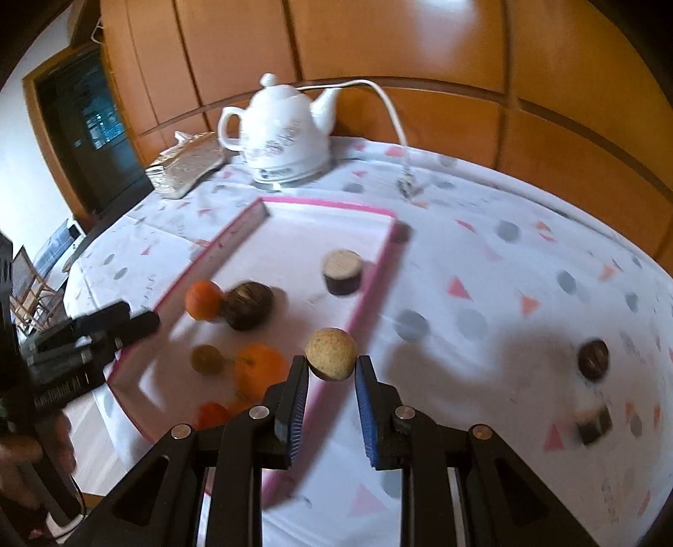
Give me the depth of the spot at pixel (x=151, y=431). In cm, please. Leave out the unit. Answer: 16.6
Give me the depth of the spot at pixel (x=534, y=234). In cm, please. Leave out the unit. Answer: 23.6
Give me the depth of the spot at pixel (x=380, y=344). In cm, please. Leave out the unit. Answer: 20.0
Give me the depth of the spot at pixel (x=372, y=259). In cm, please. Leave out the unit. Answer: 25.8
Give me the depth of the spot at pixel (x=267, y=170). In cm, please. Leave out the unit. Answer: 37.8
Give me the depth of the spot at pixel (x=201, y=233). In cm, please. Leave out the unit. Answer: 35.4
